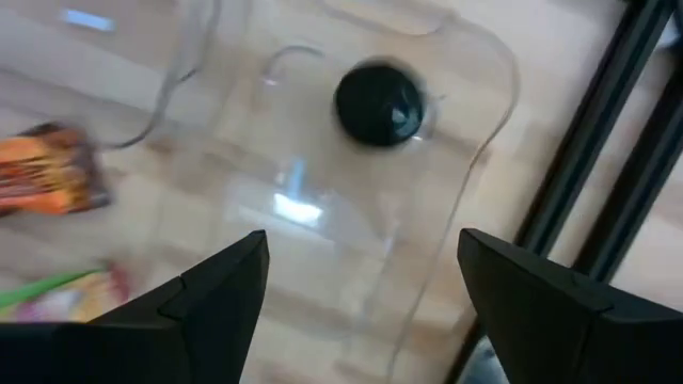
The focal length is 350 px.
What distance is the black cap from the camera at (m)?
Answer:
0.168
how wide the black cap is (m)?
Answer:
0.046
